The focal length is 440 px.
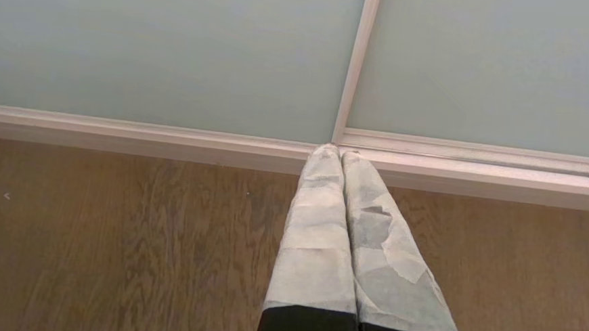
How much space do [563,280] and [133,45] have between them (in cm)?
76.8

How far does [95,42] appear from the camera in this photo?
1.858 feet

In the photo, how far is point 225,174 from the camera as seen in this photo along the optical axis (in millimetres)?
776

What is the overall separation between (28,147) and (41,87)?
0.17 m

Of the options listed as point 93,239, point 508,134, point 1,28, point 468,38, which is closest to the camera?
point 468,38

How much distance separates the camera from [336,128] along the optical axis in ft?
2.18

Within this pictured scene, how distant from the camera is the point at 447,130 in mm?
645

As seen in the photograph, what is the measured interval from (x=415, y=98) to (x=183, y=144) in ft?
1.29

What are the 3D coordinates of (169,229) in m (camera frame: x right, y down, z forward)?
(-0.208, 0.107, 0.725)

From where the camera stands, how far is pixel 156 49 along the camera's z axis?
0.57 m

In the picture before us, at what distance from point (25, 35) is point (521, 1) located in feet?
1.92

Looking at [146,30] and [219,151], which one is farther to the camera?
[219,151]

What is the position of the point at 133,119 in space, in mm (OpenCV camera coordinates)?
(-261, -73, 712)

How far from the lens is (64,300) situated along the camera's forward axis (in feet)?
2.17

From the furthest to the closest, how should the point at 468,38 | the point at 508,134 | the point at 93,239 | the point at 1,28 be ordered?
the point at 93,239
the point at 508,134
the point at 1,28
the point at 468,38

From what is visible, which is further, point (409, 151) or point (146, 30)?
point (409, 151)

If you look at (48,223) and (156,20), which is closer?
(156,20)

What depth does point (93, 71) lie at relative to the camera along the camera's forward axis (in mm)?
621

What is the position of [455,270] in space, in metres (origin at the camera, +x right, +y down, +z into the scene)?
(0.268, 0.176, 0.727)

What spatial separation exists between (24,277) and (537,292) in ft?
2.72

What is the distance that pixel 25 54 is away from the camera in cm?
60.4

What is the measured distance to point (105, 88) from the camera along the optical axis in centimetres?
64.9

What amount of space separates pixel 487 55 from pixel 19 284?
0.73m
